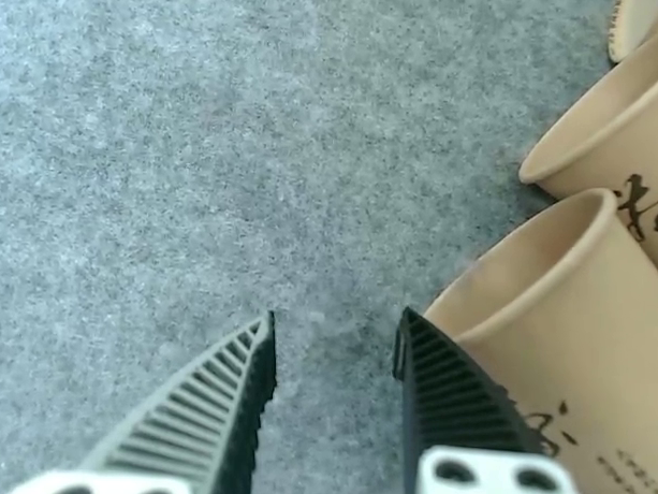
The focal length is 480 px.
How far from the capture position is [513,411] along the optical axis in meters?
0.090

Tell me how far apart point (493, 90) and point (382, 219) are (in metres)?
0.068

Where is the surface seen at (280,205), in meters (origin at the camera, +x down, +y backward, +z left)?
(-0.015, -0.175, 0.017)

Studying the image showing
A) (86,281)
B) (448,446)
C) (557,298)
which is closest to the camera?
(448,446)

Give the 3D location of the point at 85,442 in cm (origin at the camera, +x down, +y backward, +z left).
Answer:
(6.3, -15.6, 7.8)

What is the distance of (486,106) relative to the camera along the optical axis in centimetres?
18.6

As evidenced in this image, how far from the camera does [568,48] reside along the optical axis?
7.59 inches

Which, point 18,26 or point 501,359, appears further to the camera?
point 18,26

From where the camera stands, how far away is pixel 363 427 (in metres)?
0.161

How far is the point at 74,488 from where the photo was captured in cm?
7.0

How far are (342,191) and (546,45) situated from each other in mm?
102

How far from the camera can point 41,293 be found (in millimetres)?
165

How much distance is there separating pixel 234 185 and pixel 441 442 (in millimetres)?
121

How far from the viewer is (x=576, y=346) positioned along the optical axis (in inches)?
4.25

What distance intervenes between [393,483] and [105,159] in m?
0.149

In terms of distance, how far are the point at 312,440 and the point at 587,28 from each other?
0.623 ft

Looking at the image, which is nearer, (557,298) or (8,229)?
(557,298)

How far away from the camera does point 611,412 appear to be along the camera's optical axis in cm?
10.7

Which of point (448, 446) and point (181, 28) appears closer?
point (448, 446)

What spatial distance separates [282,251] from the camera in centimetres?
17.1

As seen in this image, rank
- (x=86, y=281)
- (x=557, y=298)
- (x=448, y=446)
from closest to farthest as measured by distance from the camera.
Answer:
(x=448, y=446) → (x=557, y=298) → (x=86, y=281)

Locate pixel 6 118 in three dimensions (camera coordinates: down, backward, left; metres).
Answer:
(-0.046, -0.176, 0.117)

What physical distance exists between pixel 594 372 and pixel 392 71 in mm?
129
